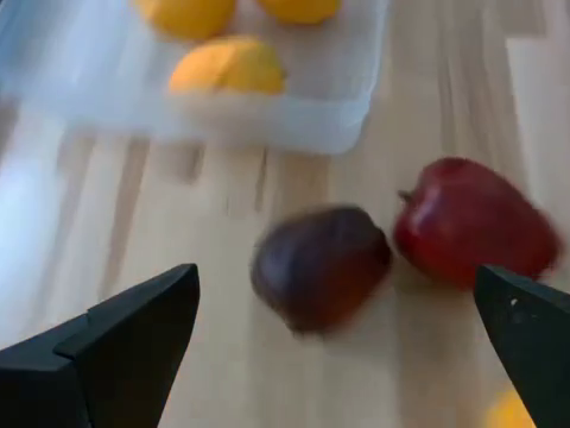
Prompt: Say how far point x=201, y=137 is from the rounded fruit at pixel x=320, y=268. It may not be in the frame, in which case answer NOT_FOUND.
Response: Roughly 14.5 centimeters.

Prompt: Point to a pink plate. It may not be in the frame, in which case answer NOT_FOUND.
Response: NOT_FOUND

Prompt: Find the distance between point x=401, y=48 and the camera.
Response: Looks like 29.7 centimeters.

